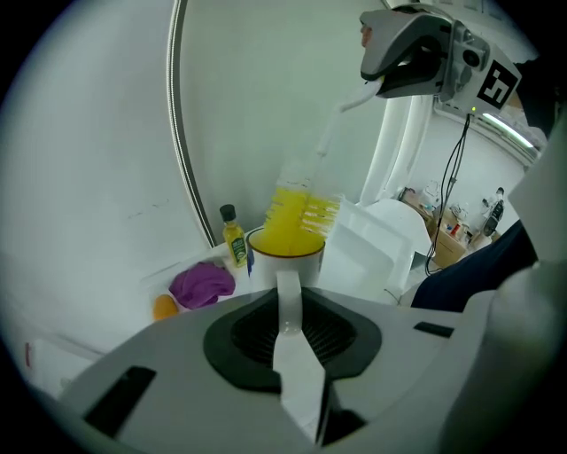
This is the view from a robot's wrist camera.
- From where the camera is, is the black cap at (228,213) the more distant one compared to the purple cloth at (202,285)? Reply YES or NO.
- NO
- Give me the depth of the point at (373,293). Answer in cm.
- 41.2 cm
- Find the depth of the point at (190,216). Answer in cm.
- 31.0 cm
